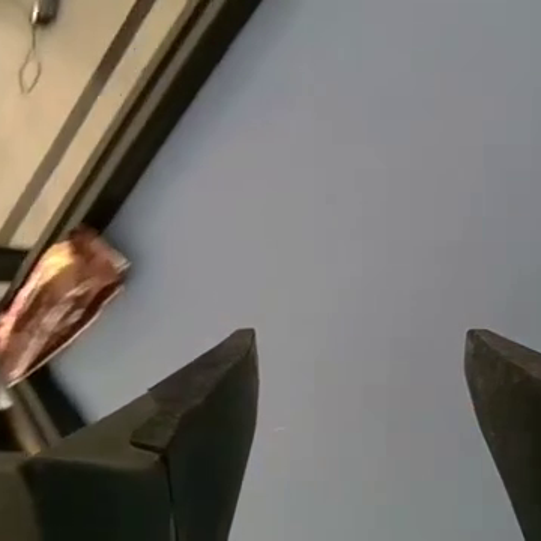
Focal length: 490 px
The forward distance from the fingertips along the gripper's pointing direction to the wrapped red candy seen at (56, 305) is 4.8 inches.
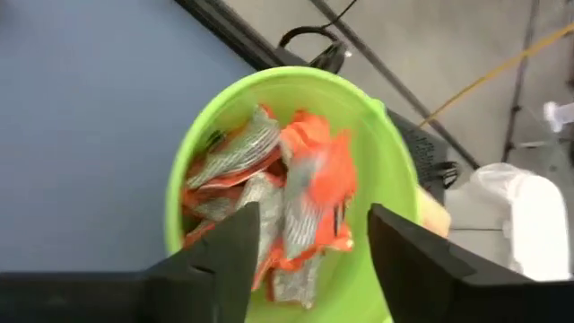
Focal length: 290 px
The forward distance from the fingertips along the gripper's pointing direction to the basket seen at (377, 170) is 3.3 inches.
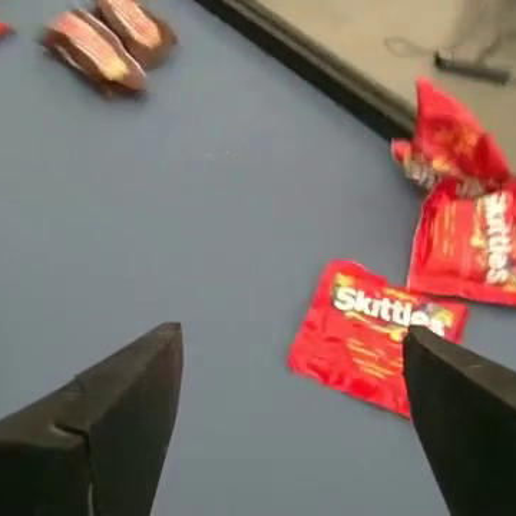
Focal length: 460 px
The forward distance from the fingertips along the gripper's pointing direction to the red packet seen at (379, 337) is 4.4 inches.
